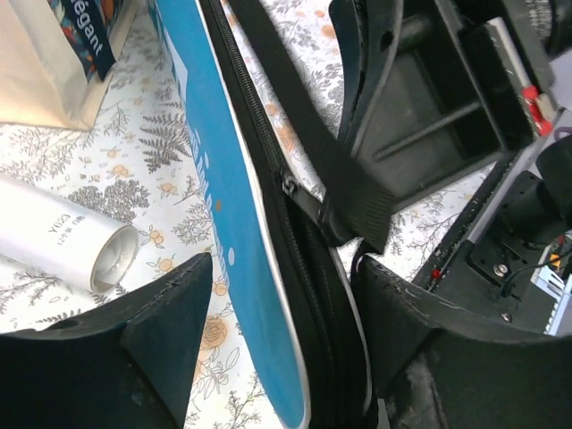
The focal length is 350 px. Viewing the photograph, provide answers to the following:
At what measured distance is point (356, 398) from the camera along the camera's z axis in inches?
4.55

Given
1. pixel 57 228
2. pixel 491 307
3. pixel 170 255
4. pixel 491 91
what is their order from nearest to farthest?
pixel 491 91, pixel 57 228, pixel 170 255, pixel 491 307

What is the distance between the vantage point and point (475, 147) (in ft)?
0.48

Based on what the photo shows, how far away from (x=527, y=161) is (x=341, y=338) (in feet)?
1.75

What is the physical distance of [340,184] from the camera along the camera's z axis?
0.422ft

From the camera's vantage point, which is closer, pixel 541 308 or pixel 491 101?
pixel 491 101

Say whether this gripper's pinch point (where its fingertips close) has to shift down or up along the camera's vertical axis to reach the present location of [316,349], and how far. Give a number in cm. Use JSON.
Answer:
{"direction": "down", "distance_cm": 2.4}

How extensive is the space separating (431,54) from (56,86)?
14.91 inches

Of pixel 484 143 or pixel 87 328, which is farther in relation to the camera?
pixel 484 143

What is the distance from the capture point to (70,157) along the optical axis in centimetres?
39.0

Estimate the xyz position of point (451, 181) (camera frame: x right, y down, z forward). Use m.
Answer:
(0.067, -0.015, 0.142)

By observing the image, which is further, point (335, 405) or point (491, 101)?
point (491, 101)

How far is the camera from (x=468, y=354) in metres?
0.06

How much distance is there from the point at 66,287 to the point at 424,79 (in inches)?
13.33

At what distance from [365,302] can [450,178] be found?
6.2 centimetres

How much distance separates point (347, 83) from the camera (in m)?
0.16

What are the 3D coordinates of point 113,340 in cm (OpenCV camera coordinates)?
(-3.3, 2.4, 6.6)

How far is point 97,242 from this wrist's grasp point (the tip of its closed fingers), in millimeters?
201

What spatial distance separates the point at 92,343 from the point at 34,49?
380mm

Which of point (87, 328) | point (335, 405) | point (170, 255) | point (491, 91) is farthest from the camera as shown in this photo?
point (170, 255)

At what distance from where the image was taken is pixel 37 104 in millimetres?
387

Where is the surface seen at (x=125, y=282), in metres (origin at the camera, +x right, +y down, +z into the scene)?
(-0.155, 0.062, 0.332)

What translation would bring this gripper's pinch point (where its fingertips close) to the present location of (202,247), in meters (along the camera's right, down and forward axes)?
(-0.086, 0.011, 0.214)

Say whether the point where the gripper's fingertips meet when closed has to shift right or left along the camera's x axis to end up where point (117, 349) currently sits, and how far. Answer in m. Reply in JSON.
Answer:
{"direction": "left", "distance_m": 0.031}

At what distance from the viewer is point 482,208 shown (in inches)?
18.01

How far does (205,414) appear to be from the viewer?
0.29 m
